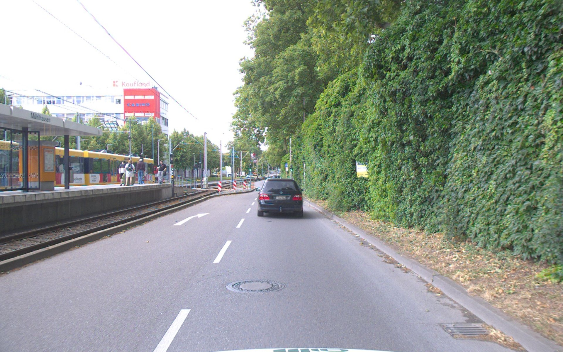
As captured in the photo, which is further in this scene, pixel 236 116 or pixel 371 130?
pixel 236 116

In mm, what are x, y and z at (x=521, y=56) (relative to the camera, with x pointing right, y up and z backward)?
(3416, 1611, -6877)

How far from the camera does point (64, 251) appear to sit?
946cm

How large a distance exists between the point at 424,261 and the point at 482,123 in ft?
8.10

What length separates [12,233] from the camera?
1433 centimetres

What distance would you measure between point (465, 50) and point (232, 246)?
6101 mm

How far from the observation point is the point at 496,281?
20.8 feet

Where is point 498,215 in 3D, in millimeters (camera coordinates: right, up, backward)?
(3393, -644, -7545)

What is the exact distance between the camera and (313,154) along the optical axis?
2723 centimetres

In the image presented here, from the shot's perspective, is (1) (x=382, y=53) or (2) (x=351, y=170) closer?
(1) (x=382, y=53)

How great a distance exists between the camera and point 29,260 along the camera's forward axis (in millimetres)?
8119

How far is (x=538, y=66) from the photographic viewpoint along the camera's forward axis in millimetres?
6730

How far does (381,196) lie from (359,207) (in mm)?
3714

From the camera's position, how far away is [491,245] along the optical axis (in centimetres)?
782

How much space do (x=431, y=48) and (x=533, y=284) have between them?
497 centimetres

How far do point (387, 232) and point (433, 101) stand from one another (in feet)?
12.1

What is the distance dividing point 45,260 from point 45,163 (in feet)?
38.0

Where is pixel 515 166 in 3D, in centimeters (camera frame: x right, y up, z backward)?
(340, 10, -703)

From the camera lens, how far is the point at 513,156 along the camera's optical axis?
7.17m

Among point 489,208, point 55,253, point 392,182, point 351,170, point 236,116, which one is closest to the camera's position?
point 489,208

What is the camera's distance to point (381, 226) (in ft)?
43.7

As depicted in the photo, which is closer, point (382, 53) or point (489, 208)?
point (489, 208)

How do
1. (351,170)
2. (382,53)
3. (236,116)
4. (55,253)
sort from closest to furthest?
(55,253) → (382,53) → (351,170) → (236,116)
